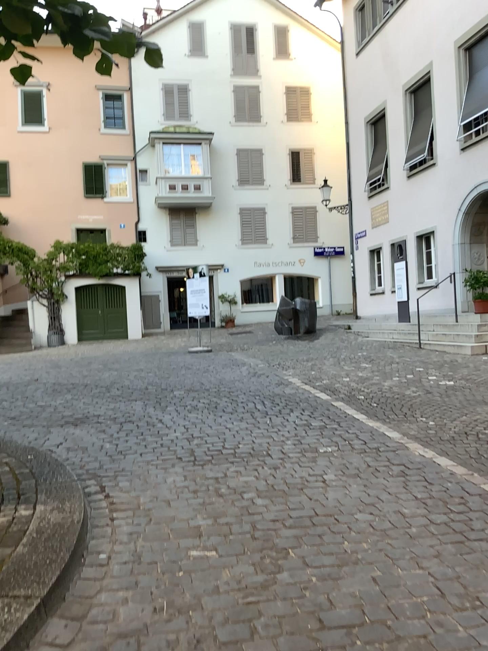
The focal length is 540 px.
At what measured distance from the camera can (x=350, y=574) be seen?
2.60 m

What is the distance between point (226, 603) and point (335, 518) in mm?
1097

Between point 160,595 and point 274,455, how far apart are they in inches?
87.2

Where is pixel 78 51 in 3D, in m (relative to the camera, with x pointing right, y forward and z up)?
(-0.92, 3.04, 1.50)

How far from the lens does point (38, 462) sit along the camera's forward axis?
4035 millimetres

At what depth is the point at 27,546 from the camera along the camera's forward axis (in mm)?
2652

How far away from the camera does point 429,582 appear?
2559 millimetres

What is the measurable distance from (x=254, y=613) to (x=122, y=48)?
3121 millimetres

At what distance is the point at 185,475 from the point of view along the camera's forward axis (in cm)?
402

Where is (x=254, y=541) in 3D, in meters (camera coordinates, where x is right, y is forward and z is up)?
(0.06, 2.93, -1.21)

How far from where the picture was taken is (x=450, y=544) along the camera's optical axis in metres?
2.96

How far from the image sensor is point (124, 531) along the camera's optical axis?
303 centimetres

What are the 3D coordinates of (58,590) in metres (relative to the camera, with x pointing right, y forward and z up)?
(-0.81, 2.38, -1.20)

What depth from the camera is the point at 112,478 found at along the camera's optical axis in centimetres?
394

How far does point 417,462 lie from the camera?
4340 millimetres
